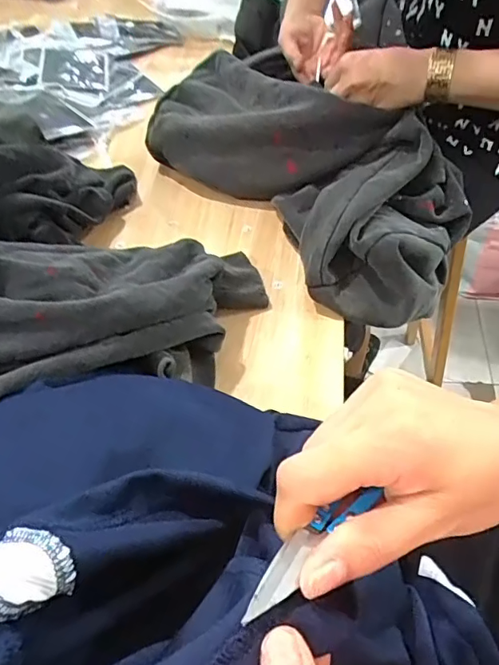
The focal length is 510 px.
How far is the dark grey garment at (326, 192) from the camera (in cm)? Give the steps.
Edge pixels: (177, 84), (433, 311)
Real span ≈ 38.3 cm
Apparent span = √((433 − 177)² + (311 − 84)²) = 342 px
Distance from the camera = focal length × real span / apparent span = 510 × 38.3 / 342 = 57.1 cm
